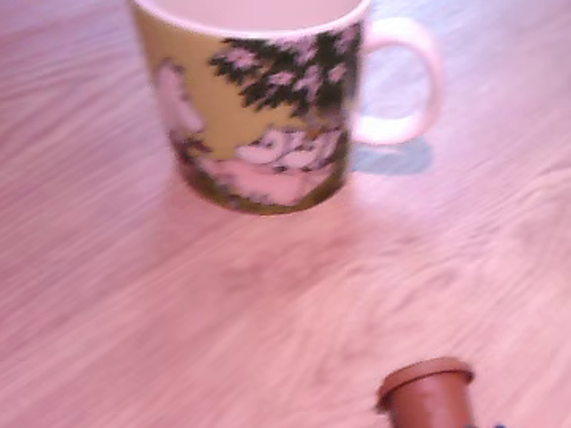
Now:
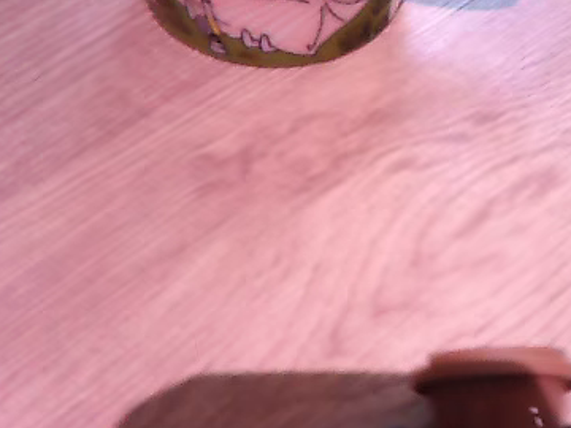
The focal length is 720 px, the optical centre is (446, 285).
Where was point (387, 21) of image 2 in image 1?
[343, 183]
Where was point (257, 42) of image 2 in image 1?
[260, 199]
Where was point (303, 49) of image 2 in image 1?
[290, 203]
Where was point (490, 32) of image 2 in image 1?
[410, 188]
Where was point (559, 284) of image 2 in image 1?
[459, 338]
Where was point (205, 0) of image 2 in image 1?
[229, 175]
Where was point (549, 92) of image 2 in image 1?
[449, 224]
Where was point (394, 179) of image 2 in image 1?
[352, 279]
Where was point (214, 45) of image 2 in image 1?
[232, 202]
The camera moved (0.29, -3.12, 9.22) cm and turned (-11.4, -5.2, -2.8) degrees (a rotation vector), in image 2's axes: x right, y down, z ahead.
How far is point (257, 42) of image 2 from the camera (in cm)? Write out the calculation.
In image 1: (260, 199)
Lens distortion: small
Without the rotation = (260, 199) rotated by (11.4, 5.2, 2.8) degrees = (330, 43)
Parallax in x = 330 - 257 = 73 px
Pixels from centre = 330 - 446 = -116 px
Depth = (focal length * move right - pixels from centre * move ahead) / parallax = (720 * 0.29 - (-116) * 9.22) / 73 = (208.8 - (-1069.52)) / 73 = 1278.32 / 73 = 17.5 cm
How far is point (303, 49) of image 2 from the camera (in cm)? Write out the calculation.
In image 1: (290, 203)
Lens distortion: small
Without the rotation = (290, 203) rotated by (11.4, 5.2, 2.8) degrees = (360, 49)
Parallax in x = 360 - 303 = 57 px
Pixels from centre = 360 - 446 = -86 px
Depth = (focal length * move right - pixels from centre * move ahead) / parallax = (720 * 0.29 - (-86) * 9.22) / 57 = (208.8 - (-792.92)) / 57 = 1001.72 / 57 = 17.6 cm
